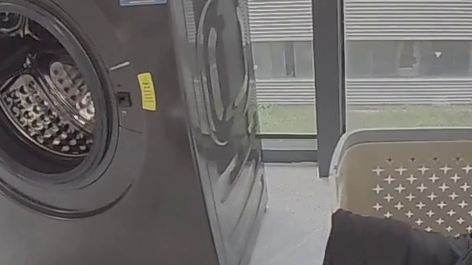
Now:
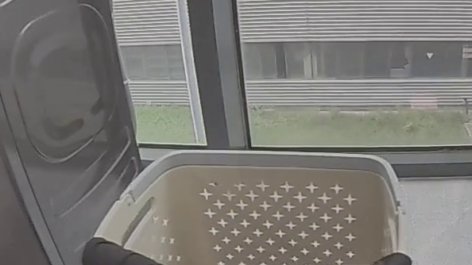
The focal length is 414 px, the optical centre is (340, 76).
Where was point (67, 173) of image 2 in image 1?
[225, 157]
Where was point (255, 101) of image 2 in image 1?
[353, 90]
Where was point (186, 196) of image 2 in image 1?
[360, 173]
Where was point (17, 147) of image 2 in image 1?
[200, 130]
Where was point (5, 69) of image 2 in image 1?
[193, 47]
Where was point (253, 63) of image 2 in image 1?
[354, 53]
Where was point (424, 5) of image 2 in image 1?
out of view
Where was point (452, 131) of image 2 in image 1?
out of view
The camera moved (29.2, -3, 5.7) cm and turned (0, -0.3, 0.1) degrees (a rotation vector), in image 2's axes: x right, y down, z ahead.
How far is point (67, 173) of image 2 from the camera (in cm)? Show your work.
In image 1: (225, 157)
Lens distortion: too large to triangulate
Estimated depth ≈ 65.5 cm
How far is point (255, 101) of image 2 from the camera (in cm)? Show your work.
In image 1: (353, 90)
Lens distortion: small
Without the rotation = (353, 90) rotated by (0, 0.3, -0.1) degrees = (355, 90)
Shift in x = 355 − 255 = 100 px
Pixels from centre = 355 − 340 = 15 px
Depth = (focal length × move right − pixels from centre × move ahead) / shift = (414 × 29.2 − 15 × 5.7) / 100 = (12088.8 − 85.5) / 100 = 12003.3 / 100 = 120.0 cm
